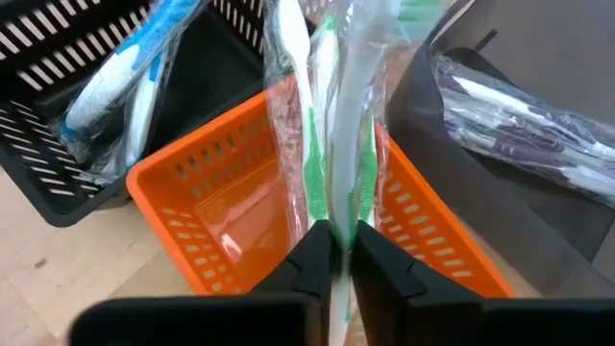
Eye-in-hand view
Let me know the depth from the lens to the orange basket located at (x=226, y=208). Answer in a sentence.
The depth of the orange basket located at (x=226, y=208) is 7.3 in.
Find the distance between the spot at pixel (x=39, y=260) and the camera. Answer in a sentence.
Seen from the camera, the spot at pixel (x=39, y=260) lies at a depth of 6.5 in.
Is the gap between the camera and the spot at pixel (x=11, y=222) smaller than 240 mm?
Yes
